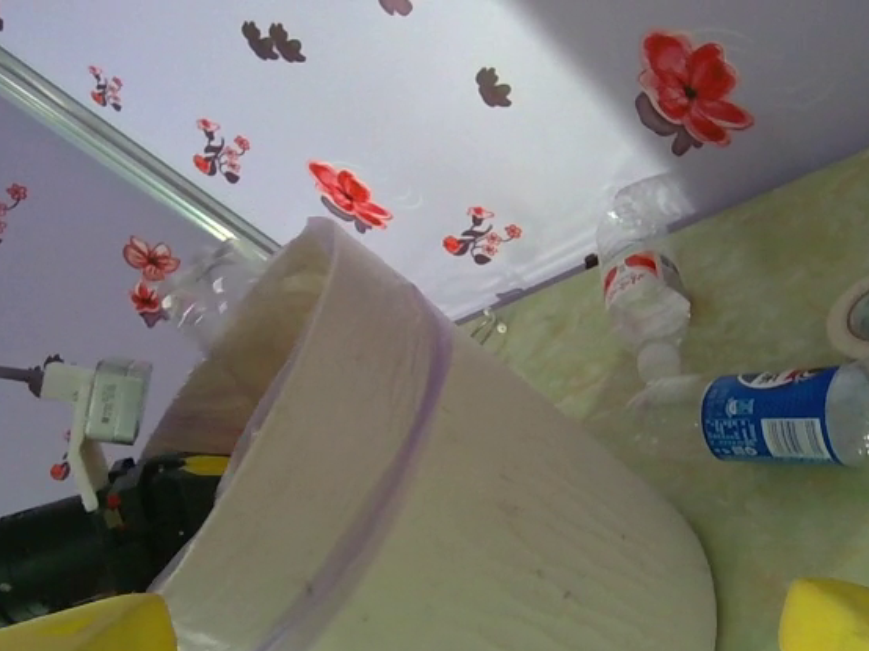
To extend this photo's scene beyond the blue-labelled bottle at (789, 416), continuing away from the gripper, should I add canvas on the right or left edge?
right
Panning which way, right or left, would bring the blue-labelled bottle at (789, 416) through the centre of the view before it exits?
right
